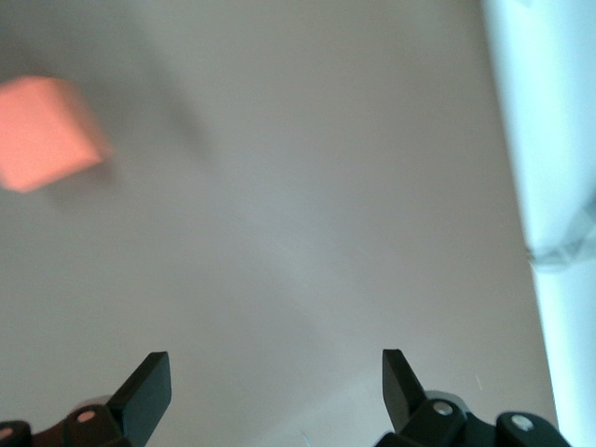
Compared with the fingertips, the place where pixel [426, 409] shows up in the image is lower.
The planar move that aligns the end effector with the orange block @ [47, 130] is 17.6 cm to the left and 11.7 cm up.
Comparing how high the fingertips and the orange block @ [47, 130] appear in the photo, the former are lower.
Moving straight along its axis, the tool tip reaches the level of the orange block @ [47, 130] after 11.7 cm.
